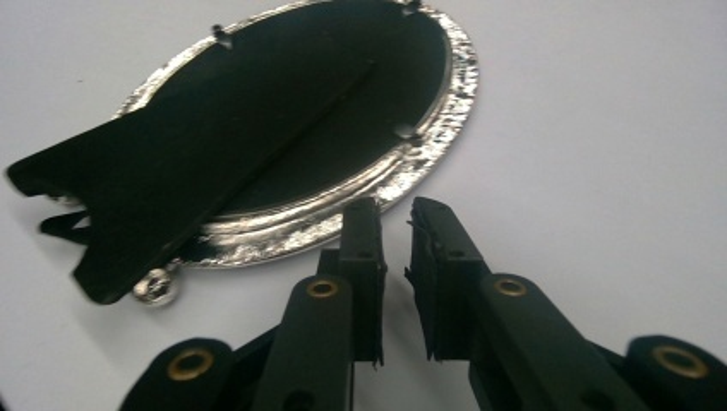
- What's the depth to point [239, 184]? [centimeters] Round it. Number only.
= 16
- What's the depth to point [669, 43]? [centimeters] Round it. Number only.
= 20
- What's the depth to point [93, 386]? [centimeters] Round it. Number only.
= 13
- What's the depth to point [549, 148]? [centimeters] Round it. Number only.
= 16
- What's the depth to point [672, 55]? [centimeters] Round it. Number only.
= 19
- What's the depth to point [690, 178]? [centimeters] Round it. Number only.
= 15
